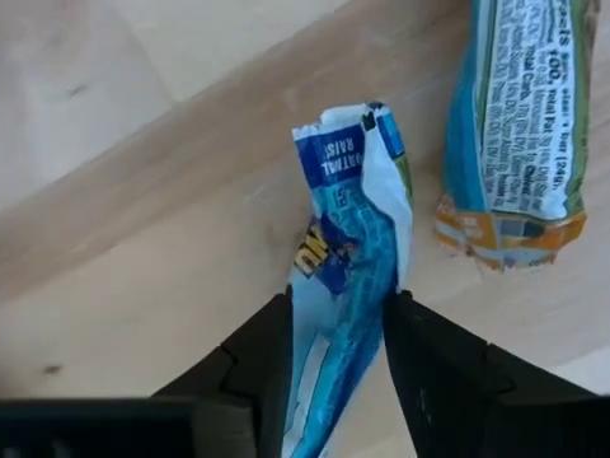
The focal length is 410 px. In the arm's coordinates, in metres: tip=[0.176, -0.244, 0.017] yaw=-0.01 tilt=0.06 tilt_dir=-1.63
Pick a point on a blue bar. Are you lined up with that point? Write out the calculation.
Blue bar: at (347, 260)
Where the gripper would land: (335, 305)
Offset right in the image: about 0.003 m
Offset up in the image: about 0.014 m
Image right, in the arm's axes = (cos(yaw), sin(yaw)) = (cos(-0.01), sin(-0.01)) = (1.000, -0.010)
Image up, in the arm's axes = (-sin(yaw), cos(yaw)) = (0.010, 1.000)
Move = offset right * image right + offset up * image up = 0.003 * (1.000, -0.010) + 0.014 * (0.010, 1.000) = (0.003, 0.014) m
Goal = tip + move = (0.176, -0.244) + (0.003, 0.014) = (0.179, -0.230) m
Length of the move = sqrt(0.003^2 + 0.014^2) = 0.014 m
Lined up (within 0.02 m)? 0.014 < 0.02, so yes
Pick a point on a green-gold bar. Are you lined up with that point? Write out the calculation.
Green-gold bar: at (519, 127)
Where the gripper would land: (335, 305)
Offset right in the image: about 0.043 m
Offset up in the image: about 0.045 m
Image right, in the arm's axes = (cos(yaw), sin(yaw)) = (cos(-0.01), sin(-0.01)) = (1.000, -0.010)
Image up, in the arm's axes = (-sin(yaw), cos(yaw)) = (0.010, 1.000)
Move = offset right * image right + offset up * image up = 0.043 * (1.000, -0.010) + 0.045 * (0.010, 1.000) = (0.043, 0.045) m
Goal = tip + move = (0.176, -0.244) + (0.043, 0.045) = (0.219, -0.199) m
Length of the move = sqrt(0.043^2 + 0.045^2) = 0.062 m
Lined up (within 0.02 m)? 0.062 >= 0.02, so no
